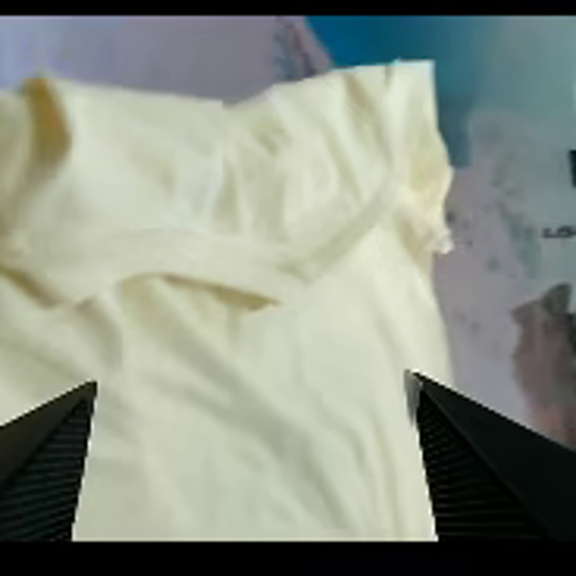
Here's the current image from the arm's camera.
The surface at (270, 358) is at a depth of 17.3 inches.
From the surface at (82, 95) to the surface at (389, 208) it is 11.0 inches.
The surface at (7, 173) has a depth from the camera of 11.7 inches.
Subtracting the depth of the surface at (20, 327) from that of the surface at (211, 361) gives 3.8 inches.
Along the camera's viewing axis, the surface at (389, 208) is 21.6 inches out.
In camera coordinates, the surface at (82, 95) has a depth of 12.7 inches.
From where the picture was taken, the surface at (320, 374) is about 19.0 inches away.
Going straight from the surface at (7, 173) to the surface at (320, 374) covers 9.8 inches.
